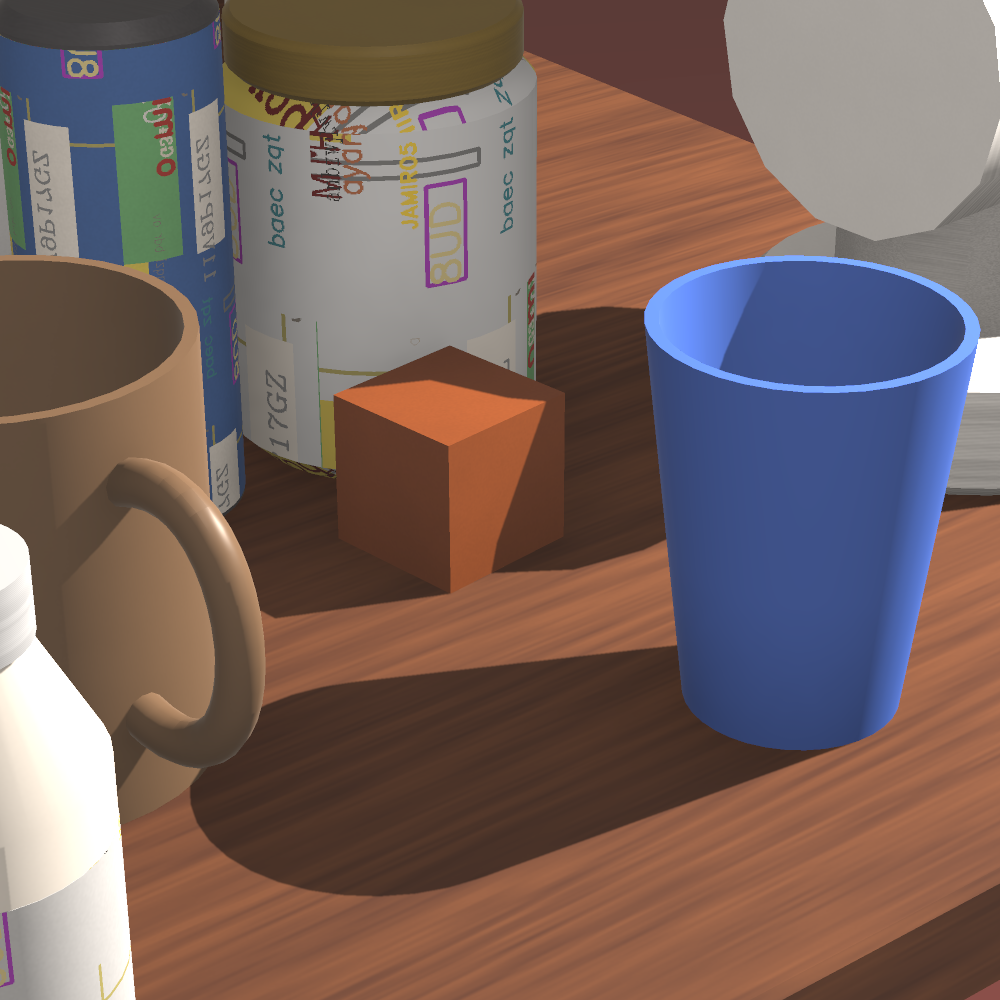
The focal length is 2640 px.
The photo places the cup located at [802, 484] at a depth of 534 millimeters.
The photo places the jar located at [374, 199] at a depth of 642 millimeters.
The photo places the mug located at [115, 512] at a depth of 518 millimeters.
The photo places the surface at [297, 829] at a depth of 548 millimeters.
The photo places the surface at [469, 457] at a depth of 622 millimeters.
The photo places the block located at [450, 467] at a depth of 618 millimeters.
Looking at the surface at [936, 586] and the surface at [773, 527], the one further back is the surface at [936, 586].
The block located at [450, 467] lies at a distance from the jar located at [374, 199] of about 72 millimeters.
